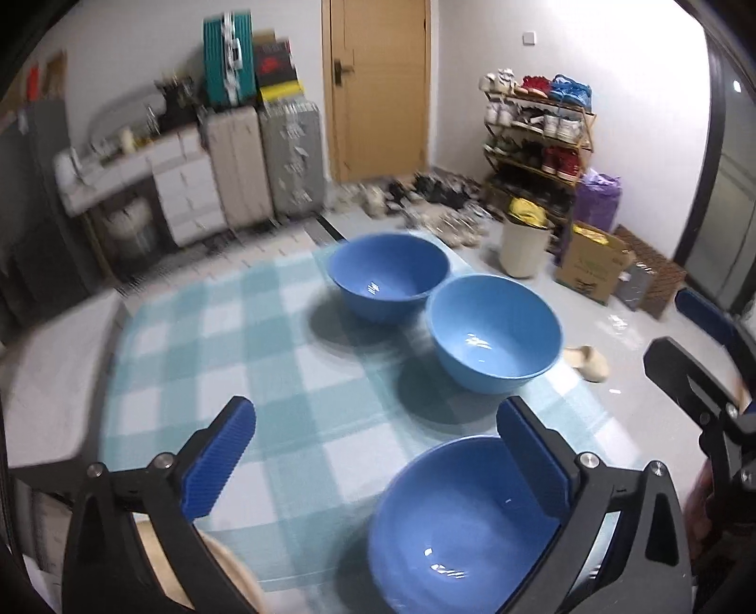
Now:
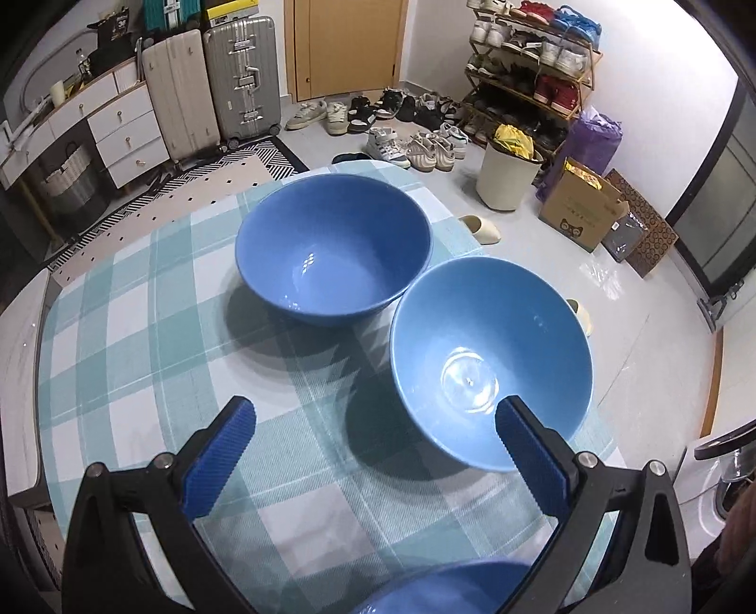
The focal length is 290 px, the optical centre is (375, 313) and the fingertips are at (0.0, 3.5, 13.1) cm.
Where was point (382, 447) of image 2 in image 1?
[422, 401]
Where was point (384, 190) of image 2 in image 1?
[416, 240]
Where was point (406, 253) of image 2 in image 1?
[435, 279]
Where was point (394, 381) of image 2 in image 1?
[434, 345]
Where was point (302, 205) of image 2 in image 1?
[357, 253]
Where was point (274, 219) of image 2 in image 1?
[340, 263]
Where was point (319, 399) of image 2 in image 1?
[378, 370]
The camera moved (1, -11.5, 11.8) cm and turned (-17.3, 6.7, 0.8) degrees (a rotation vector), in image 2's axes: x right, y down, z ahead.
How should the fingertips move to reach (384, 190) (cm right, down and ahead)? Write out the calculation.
In image 1: (416, 240)
Lens distortion: too large to triangulate
Estimated depth ~ 27.2 cm
Right of the camera ~ 0.9 cm
Down from the camera ~ -12.3 cm
From the fingertips = (right, down, depth) - fingertips = (0.9, -12.3, 27.2) - (0.0, 3.5, 13.1) = (0.9, -15.8, 14.1) cm
Is that point where the fingertips would close? no
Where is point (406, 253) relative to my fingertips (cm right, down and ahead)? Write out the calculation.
In image 1: (435, 279)
Lens distortion: small
Without the rotation = (435, 279) rotated by (17.3, -6.7, -0.8) degrees = (403, 185)
Shift in y = 185 - 253 = -68 px
Pixels from centre = 185 - 313 = -128 px
Depth = (focal length * move down - pixels from centre * move ahead) / shift = (290 * (-11.5) - (-128) * 11.8) / (-68) = (-3335 - (-1510.4)) / (-68) = -1824.6 / (-68) = 26.8 cm
Right of the camera = (x - centre x) * depth / focal length = (406 - 375) * 26.8 / 290 = 2.9 cm
Down from the camera = (y - centre y) * depth / focal length = (253 - 313) * 26.8 / 290 = -5.5 cm
From the fingertips = (right, down, depth) - fingertips = (2.9, -5.5, 26.8) - (0.0, 3.5, 13.1) = (2.9, -9.0, 13.7) cm
Is that point where the fingertips would close? no
